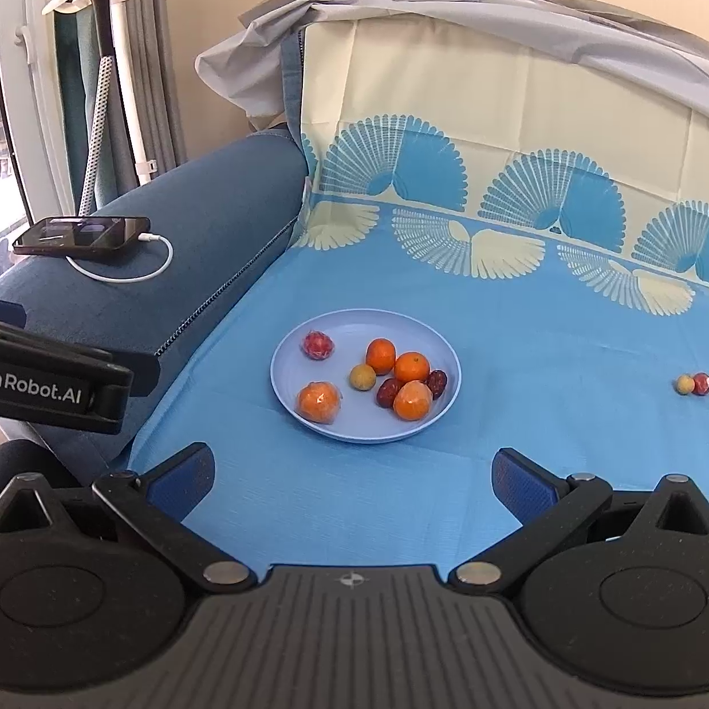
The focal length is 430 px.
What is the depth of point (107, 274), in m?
0.362
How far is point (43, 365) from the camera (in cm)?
9.8
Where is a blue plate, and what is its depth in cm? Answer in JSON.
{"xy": [352, 330], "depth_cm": 51.1}
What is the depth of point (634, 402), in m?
0.420
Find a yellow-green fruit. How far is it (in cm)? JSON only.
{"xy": [362, 376], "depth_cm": 43.7}
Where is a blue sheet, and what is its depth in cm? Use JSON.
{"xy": [568, 376], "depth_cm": 45.9}
